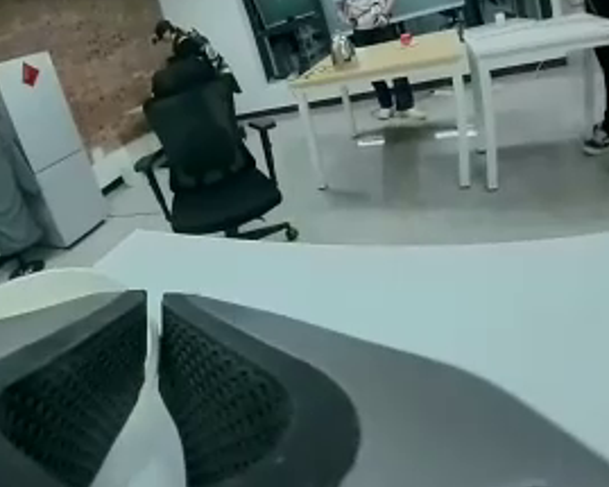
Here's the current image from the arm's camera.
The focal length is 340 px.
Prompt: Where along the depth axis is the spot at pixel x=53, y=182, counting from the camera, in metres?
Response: Approximately 1.95 metres.

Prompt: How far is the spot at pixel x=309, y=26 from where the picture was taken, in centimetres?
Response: 373 centimetres or so.

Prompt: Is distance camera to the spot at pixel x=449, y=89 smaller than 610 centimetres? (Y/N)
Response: Y

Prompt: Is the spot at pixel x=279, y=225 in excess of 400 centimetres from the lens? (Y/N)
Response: N

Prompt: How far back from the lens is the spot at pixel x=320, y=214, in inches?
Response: 84 inches from the camera.

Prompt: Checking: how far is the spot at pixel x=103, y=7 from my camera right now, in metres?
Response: 2.67 metres, roughly.

